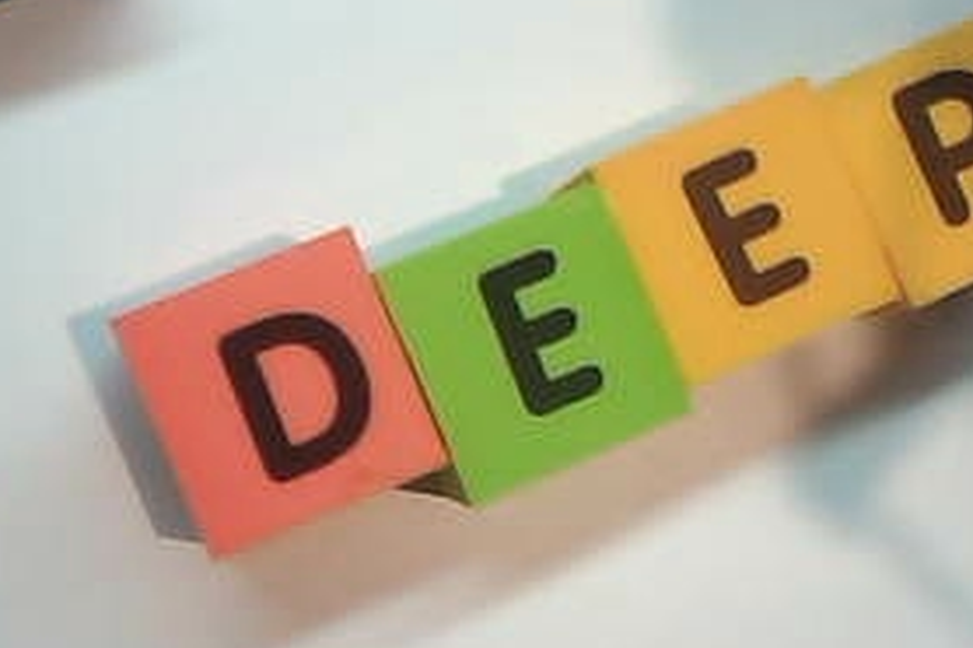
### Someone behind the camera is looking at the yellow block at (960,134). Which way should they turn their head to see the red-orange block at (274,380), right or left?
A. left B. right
A.

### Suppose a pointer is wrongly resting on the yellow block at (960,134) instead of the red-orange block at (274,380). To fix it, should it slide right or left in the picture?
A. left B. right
A.

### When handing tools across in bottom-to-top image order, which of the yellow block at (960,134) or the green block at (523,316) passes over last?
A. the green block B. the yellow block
B.

